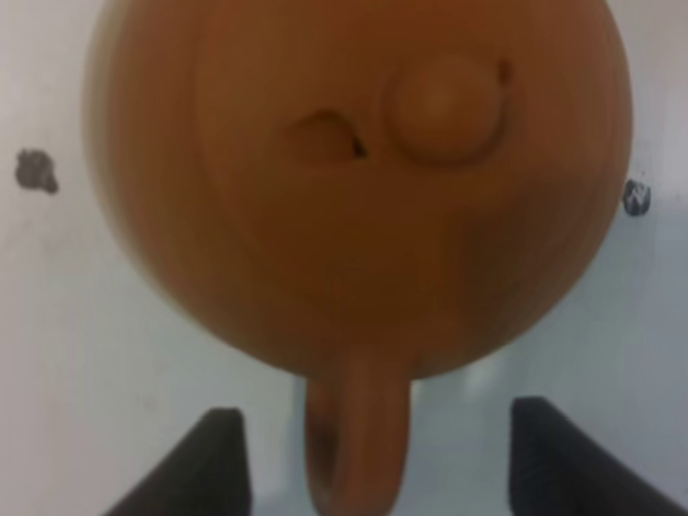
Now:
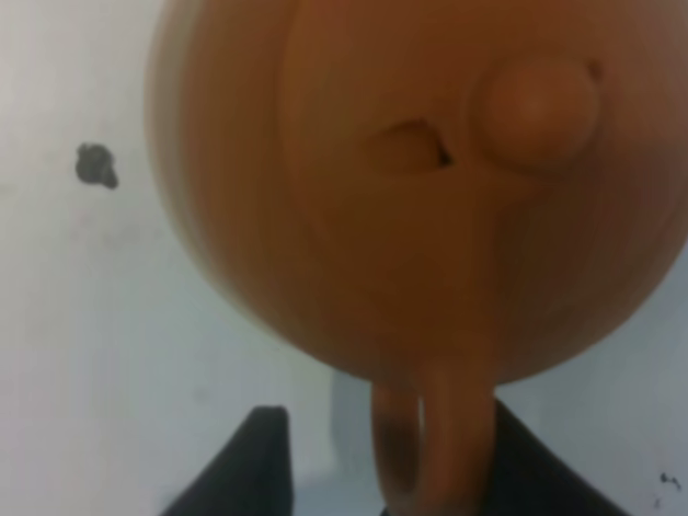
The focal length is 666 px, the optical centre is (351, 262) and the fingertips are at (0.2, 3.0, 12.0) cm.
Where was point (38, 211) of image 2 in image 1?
out of view
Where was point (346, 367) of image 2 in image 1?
[281, 364]
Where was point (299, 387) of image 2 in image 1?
[254, 389]
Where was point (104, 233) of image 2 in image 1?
[45, 239]
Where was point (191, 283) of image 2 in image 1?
[134, 287]
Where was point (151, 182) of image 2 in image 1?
[92, 187]
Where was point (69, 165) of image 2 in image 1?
[9, 171]
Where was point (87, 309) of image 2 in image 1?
[28, 315]
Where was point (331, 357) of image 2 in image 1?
[263, 354]
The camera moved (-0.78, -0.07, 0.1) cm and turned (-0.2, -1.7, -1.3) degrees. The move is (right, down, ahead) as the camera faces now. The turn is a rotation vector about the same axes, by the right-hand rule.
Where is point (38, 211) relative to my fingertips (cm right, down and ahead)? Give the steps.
Same point in image 1: out of view, so can't triangulate
Depth ~ 14.6 cm
Right of the camera = (x - centre x) * depth / focal length = (38 - 351) * 14.6 / 666 = -6.9 cm
Down from the camera = (y - centre y) * depth / focal length = (211 - 262) * 14.6 / 666 = -1.1 cm
Offset = (right, down, depth) - fingertips = (-6.9, -1.1, 14.6) - (0.2, 3.0, 12.0) = (-7.1, -4.1, 2.6) cm
Between the fingers? no
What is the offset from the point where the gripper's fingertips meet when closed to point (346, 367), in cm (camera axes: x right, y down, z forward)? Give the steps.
Same point in image 1: (281, 364)
Lens distortion: small
Corrected for the turn = (281, 364) rotated by (0.2, 1.7, 1.3) degrees = (299, 360)
Shift in x = 299 - 346 = -47 px
Pixels from centre = 299 - 351 = -52 px
Depth = (focal length * move right - pixels from centre * move ahead) / shift = (666 * (-0.78) - (-52) * 0.1) / (-47) = (-519.48 - (-5.2)) / (-47) = -514.28 / (-47) = 10.9 cm
Right of the camera = (x - centre x) * depth / focal length = (346 - 351) * 10.9 / 666 = -0.1 cm
Down from the camera = (y - centre y) * depth / focal length = (367 - 262) * 10.9 / 666 = 1.7 cm
Offset = (right, down, depth) - fingertips = (-0.1, 1.7, 10.9) - (0.2, 3.0, 12.0) = (-0.3, -1.3, -1.1) cm
Between the fingers? maybe
